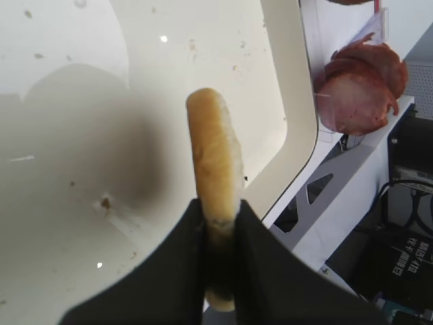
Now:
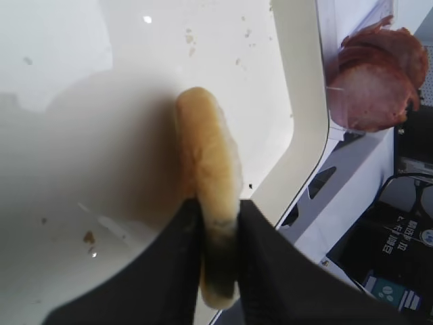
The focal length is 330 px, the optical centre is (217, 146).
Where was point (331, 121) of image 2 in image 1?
[321, 125]
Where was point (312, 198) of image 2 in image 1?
[310, 203]
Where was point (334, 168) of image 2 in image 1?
[331, 175]
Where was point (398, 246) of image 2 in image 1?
[409, 268]
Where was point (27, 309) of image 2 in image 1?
[54, 259]
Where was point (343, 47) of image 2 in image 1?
[332, 60]
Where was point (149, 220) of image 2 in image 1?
[155, 197]
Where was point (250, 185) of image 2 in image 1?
[245, 178]
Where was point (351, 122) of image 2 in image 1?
[339, 126]
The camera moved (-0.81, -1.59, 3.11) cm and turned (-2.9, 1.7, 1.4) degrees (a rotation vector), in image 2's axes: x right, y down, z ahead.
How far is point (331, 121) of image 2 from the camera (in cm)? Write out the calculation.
Same point in image 1: (321, 125)
Lens distortion: small
Without the rotation = (321, 125) rotated by (2.9, -1.7, -1.4) degrees = (310, 106)
Parallax in x = 310 - 331 = -21 px
Pixels from centre = 310 - 217 = 93 px
Depth = (focal length * move right - pixels from centre * move ahead) / parallax = (330 * (-0.81) - 93 * 3.11) / (-21) = (-267.3 - 289.23) / (-21) = -556.53 / (-21) = 26.5 cm
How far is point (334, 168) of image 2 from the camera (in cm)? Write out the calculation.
Same point in image 1: (331, 175)
Lens distortion: small
Without the rotation = (331, 175) rotated by (2.9, -1.7, -1.4) degrees = (320, 155)
Parallax in x = 320 - 334 = -14 px
Pixels from centre = 320 - 217 = 103 px
Depth = (focal length * move right - pixels from centre * move ahead) / parallax = (330 * (-0.81) - 103 * 3.11) / (-14) = (-267.3 - 320.33) / (-14) = -587.63 / (-14) = 42.0 cm
